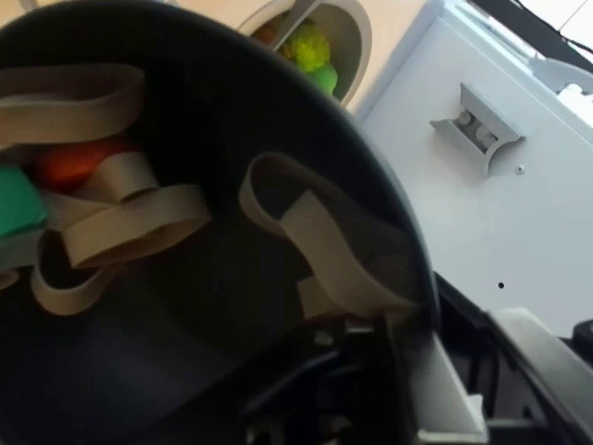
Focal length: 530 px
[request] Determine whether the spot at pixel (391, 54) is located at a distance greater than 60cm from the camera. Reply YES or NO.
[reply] NO
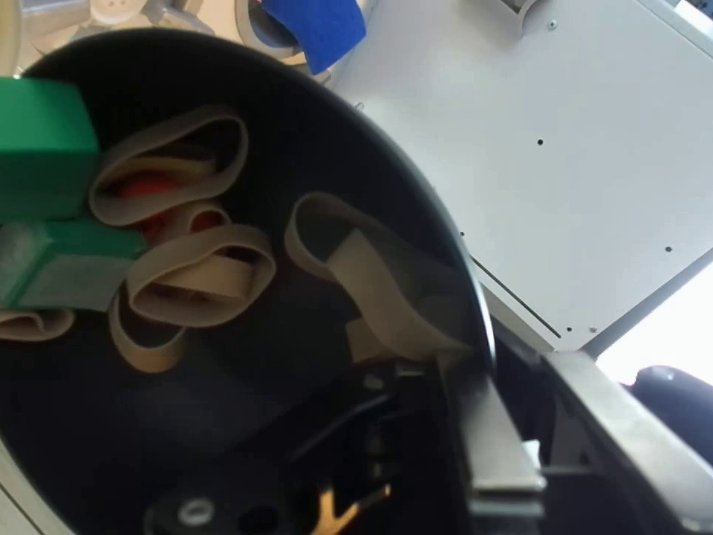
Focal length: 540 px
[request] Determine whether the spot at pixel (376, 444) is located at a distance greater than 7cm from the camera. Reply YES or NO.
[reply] YES
